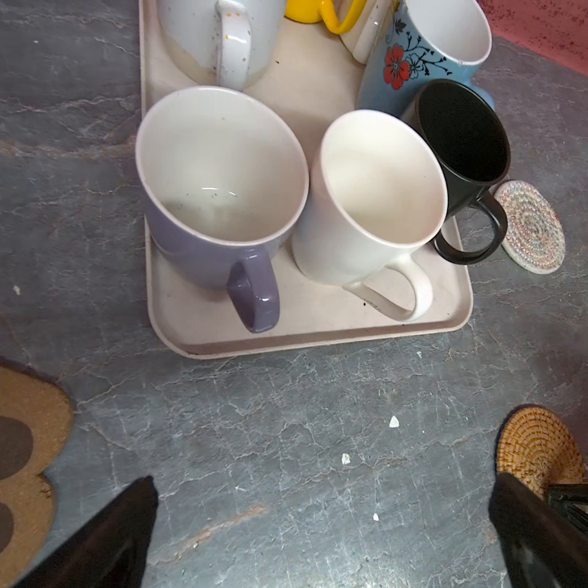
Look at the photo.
TCP correction for the tray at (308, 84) ... left 0.4 inches; up 4.5 inches
end effector lateral offset to the rattan coaster at (537, 452) ... right 7.7 inches
jaw tips to the rattan coaster at (537, 452) forward along the gripper's pointing direction ... 6.0 inches
